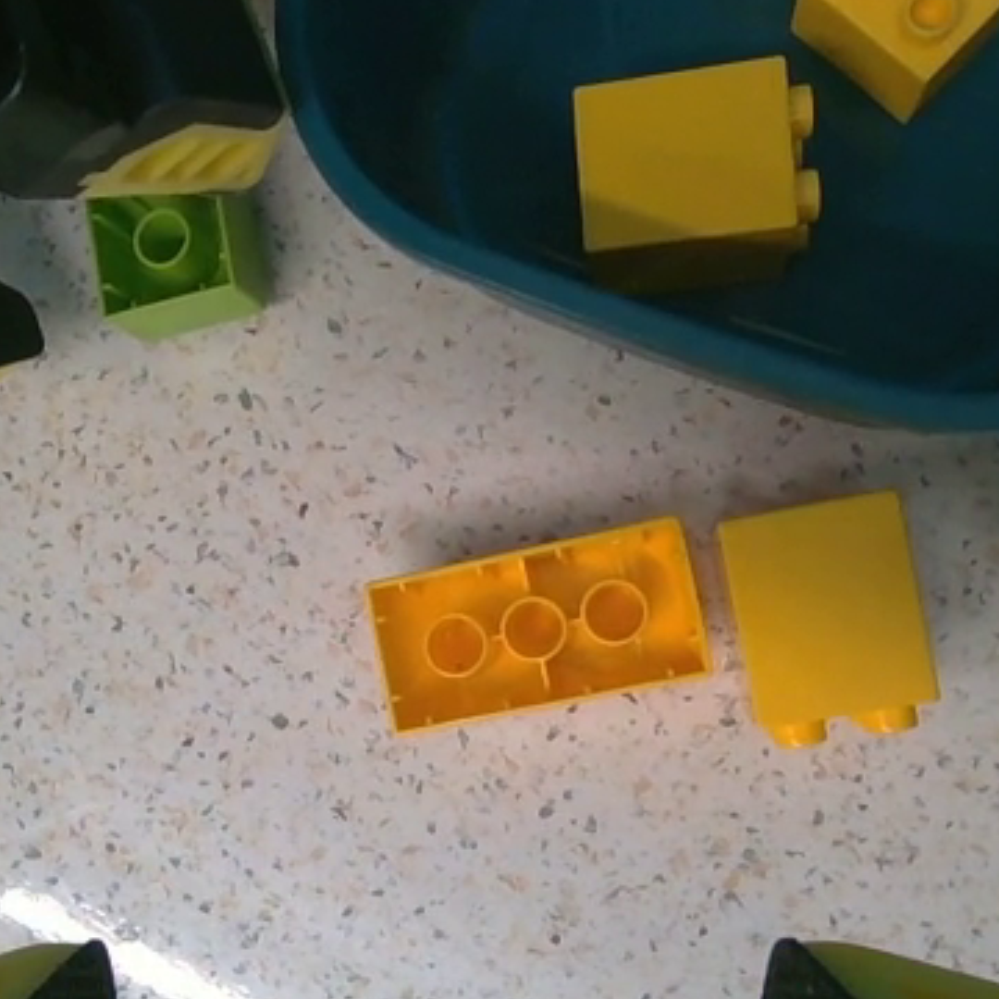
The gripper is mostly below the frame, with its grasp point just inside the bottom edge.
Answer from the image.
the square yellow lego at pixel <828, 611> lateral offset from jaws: 7.0 cm right
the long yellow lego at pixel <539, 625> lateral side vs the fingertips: right
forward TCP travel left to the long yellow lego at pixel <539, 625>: 12.2 cm
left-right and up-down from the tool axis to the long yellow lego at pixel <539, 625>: 2.1 cm right; 2.9 cm down
